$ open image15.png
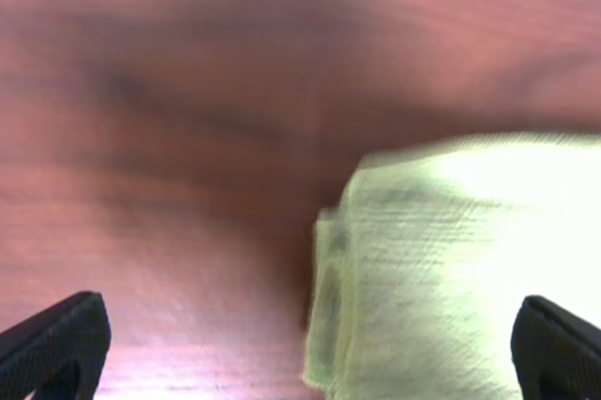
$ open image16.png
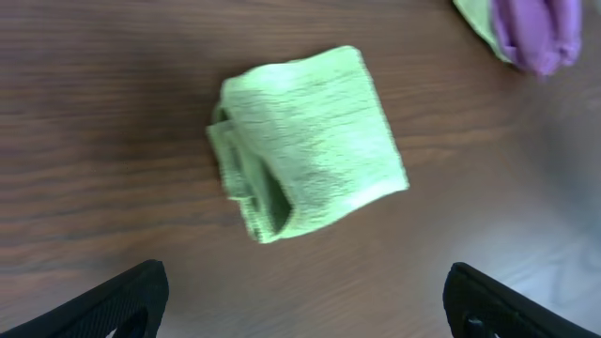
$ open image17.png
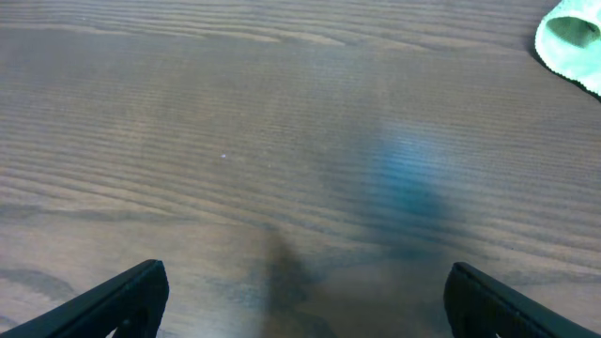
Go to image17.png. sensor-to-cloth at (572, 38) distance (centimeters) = 24.6
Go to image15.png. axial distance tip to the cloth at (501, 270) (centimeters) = 6.8
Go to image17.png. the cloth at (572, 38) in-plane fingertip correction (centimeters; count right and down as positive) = [22.0, -5.9]
